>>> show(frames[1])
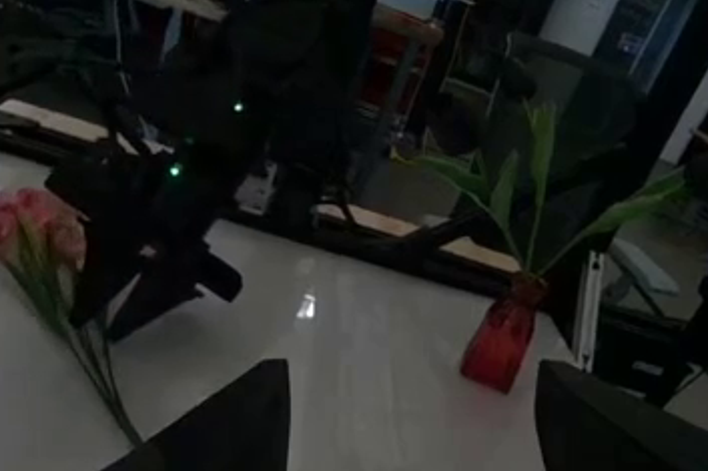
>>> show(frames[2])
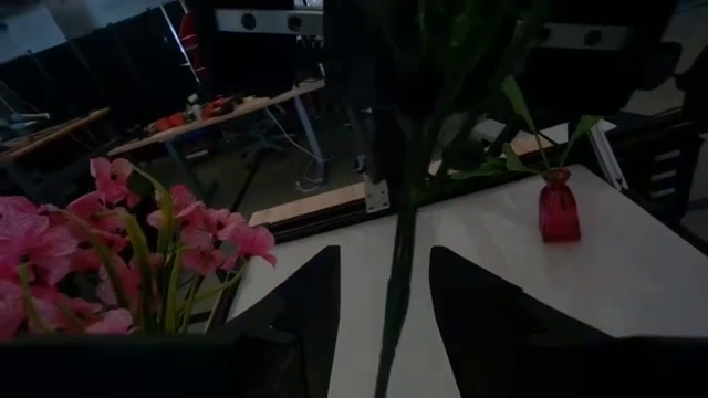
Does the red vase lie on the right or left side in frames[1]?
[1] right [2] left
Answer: [1] right
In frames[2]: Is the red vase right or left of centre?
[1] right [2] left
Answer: [1] right
